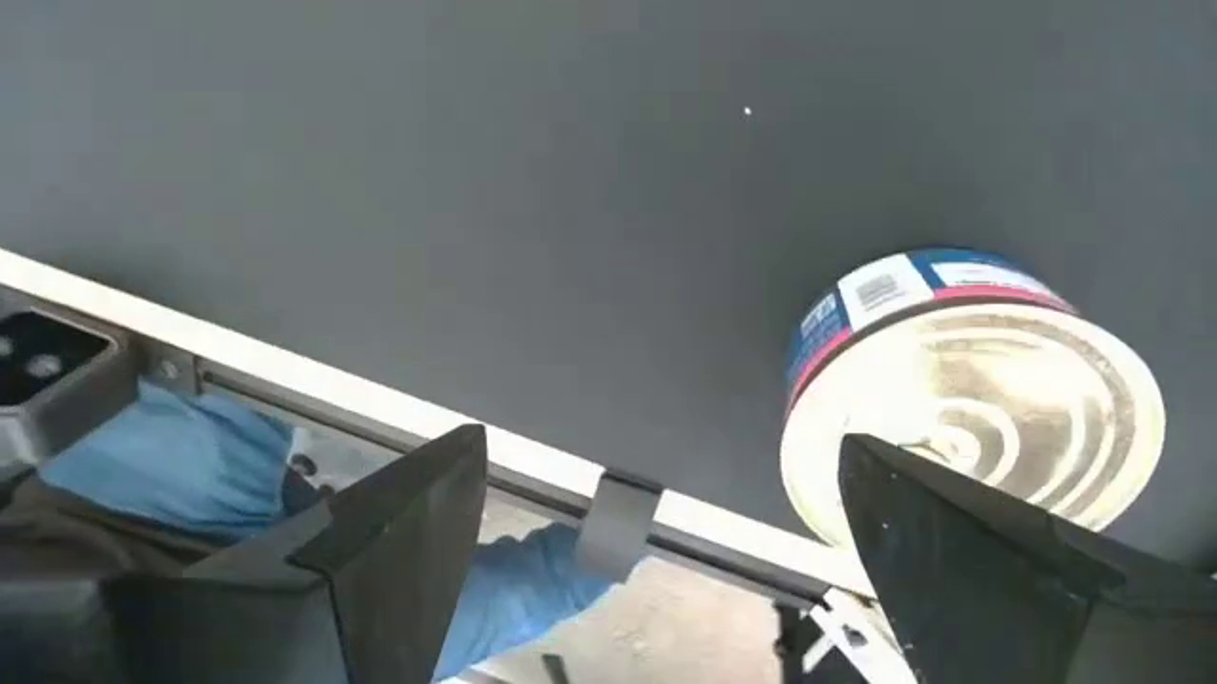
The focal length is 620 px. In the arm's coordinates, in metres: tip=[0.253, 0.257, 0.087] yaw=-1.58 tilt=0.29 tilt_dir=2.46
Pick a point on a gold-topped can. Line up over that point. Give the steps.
Gold-topped can: pixel (974, 436)
Spot straight below the gripper: (703, 246)
Error right in the image ≈ 0.071 m
Error up in the image ≈ -0.024 m
Image right, in the arm's axes = (cos(yaw), sin(yaw)) = (cos(-1.58), sin(-1.58)) = (-0.009, -1.000)
Image up, in the arm's axes = (-sin(yaw), cos(yaw)) = (1.000, -0.009)
Move = error right × image right + error up × image up = 0.071 × (-0.009, -1.000) + (-0.024) × (1.000, -0.009) = (-0.025, -0.071) m
Goal = tip + move = (0.253, 0.257) + (-0.025, -0.071) = (0.228, 0.186) m
Length of the move = √((-0.025)² + (-0.071)²) = 0.075 m
Already lined up (within 0.02 m)? 0.075 ≥ 0.02, so no
